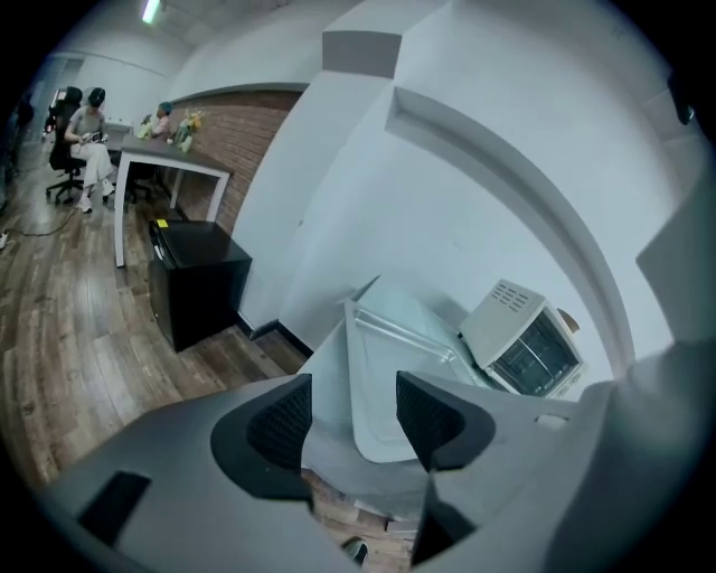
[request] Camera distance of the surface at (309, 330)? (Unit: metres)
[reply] Maybe 0.997m.
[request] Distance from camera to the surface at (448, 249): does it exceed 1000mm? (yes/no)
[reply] no
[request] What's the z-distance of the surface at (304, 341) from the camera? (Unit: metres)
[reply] Roughly 1.027m.
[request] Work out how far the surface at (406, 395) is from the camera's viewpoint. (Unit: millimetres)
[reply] It's 93mm away.
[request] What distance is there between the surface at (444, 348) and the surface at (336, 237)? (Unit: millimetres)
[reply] Roughly 685mm in a straight line.
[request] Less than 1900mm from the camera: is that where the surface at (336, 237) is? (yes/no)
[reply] yes
